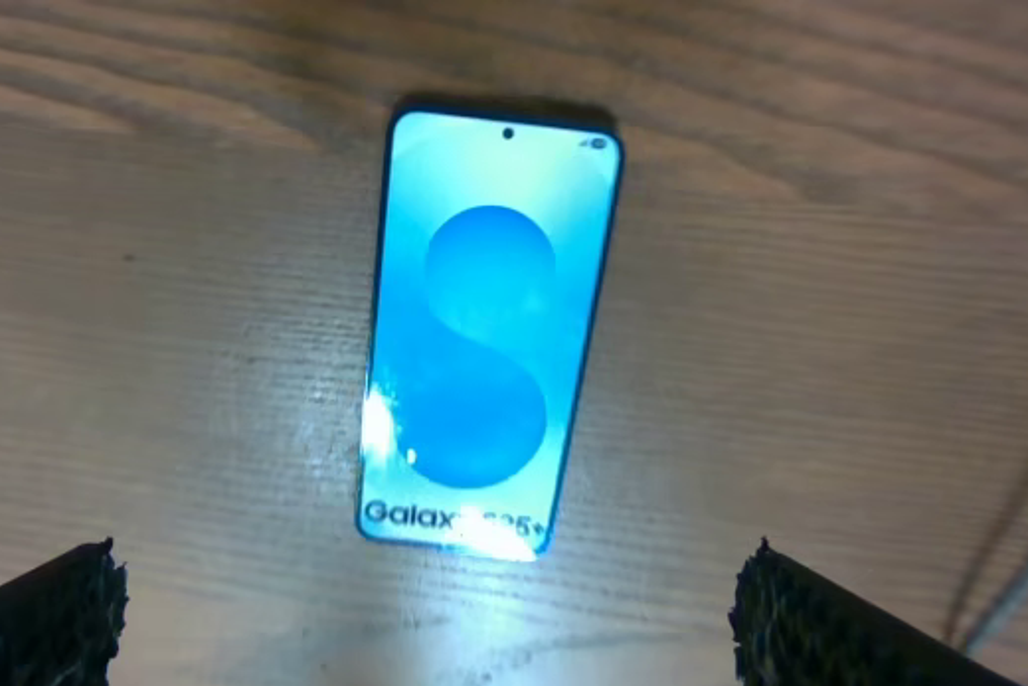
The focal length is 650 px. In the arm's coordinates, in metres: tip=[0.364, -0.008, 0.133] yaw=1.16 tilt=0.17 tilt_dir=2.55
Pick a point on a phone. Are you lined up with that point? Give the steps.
Phone: at (501, 178)
Where the gripper would land: (419, 347)
Offset right in the picture ≈ 0.026 m
Offset up in the picture ≈ 0.056 m
Picture right, in the arm's axes = (cos(yaw), sin(yaw)) = (cos(1.16), sin(1.16)) = (0.399, 0.917)
Picture up, in the arm's axes = (-sin(yaw), cos(yaw)) = (-0.917, 0.399)
Move = offset right × picture right + offset up × picture up = 0.026 × (0.399, 0.917) + 0.056 × (-0.917, 0.399) = (-0.041, 0.046) m
Target = tip + move = (0.364, -0.008) + (-0.041, 0.046) = (0.323, 0.038) m
Length of the move = √((-0.041)² + 0.046²) = 0.062 m
Lined up (within 0.02 m)? 0.062 ≥ 0.02, so no
